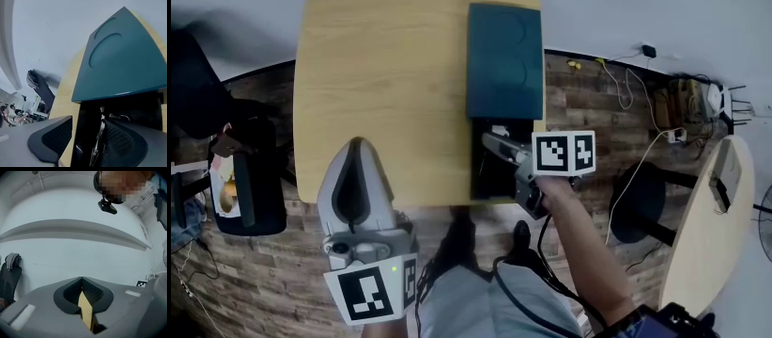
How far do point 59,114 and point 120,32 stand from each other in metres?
0.413

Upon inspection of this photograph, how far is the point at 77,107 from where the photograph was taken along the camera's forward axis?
0.272 metres

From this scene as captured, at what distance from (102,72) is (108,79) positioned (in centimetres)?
2.0

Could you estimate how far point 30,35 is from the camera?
1.603 ft

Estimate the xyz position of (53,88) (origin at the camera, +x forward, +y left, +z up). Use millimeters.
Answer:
(1432, 580, -93)

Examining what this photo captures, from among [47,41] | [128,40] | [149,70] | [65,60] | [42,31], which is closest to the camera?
[149,70]

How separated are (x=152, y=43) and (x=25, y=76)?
1.710 m

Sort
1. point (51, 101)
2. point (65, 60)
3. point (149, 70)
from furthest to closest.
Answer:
point (51, 101) → point (65, 60) → point (149, 70)

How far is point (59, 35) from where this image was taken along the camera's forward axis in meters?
0.465

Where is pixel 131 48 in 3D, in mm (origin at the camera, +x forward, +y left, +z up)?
(82, -62, 46)

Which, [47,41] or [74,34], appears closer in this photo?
[74,34]

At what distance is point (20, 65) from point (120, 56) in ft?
4.335

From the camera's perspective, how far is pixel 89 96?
12.5cm

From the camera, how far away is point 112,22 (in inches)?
6.10

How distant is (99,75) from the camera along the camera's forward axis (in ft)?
0.370

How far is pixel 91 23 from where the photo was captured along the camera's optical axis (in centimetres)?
35.9

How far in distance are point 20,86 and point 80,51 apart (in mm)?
2536

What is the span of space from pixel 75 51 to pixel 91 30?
208mm

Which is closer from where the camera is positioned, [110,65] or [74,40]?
[110,65]

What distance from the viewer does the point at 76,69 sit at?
0.433 meters

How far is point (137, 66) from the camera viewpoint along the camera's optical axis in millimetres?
68

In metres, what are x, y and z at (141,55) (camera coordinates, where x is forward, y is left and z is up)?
(0.068, -0.063, 0.032)

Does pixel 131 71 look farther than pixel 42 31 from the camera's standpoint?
No
